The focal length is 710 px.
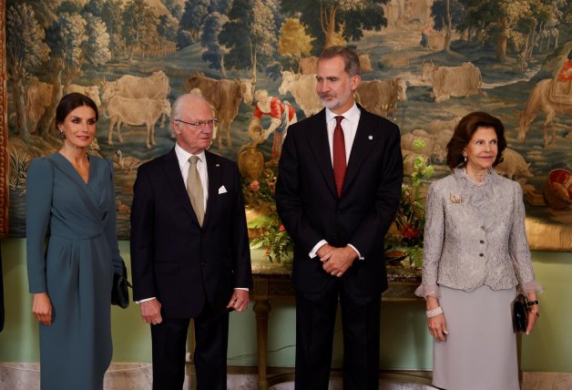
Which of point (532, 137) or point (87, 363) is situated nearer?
point (87, 363)

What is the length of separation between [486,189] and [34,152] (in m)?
3.14

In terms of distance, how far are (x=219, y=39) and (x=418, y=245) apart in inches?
76.6

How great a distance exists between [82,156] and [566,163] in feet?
10.4

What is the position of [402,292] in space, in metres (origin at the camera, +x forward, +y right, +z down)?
(4.36, 0.71, 0.60)

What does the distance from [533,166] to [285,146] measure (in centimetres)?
207

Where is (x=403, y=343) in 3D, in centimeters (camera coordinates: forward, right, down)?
(507, 84, 107)

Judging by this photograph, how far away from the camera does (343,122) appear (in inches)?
141

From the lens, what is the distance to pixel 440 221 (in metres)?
3.39

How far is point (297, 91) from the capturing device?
4.90 m

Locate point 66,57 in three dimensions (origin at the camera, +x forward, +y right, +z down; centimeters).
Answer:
(494, -153, -96)

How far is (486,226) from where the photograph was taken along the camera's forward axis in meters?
3.37

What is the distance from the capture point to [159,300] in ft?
11.1

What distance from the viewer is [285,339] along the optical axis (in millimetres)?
5113

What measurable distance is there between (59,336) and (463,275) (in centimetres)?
198

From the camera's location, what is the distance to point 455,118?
4.85m

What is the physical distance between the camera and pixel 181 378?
137 inches

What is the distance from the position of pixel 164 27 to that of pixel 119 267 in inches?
75.8

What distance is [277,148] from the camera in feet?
16.2

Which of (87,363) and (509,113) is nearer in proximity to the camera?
(87,363)

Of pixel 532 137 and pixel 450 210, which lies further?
pixel 532 137
